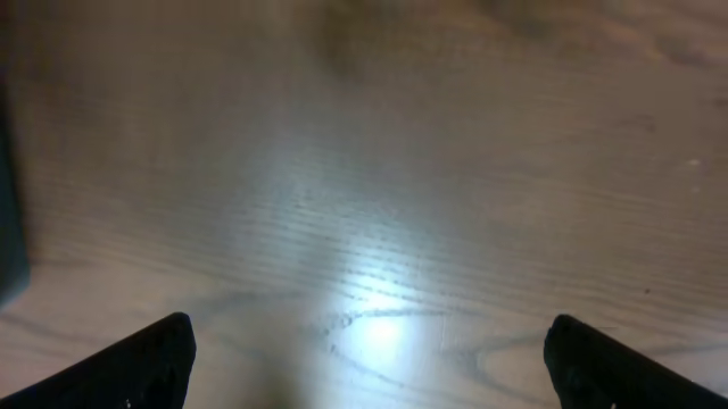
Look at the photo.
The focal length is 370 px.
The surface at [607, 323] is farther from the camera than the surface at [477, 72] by 5.5 cm.
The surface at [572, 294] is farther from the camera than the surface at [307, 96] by 4.1 cm.
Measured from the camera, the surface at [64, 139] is 22.5 cm away.
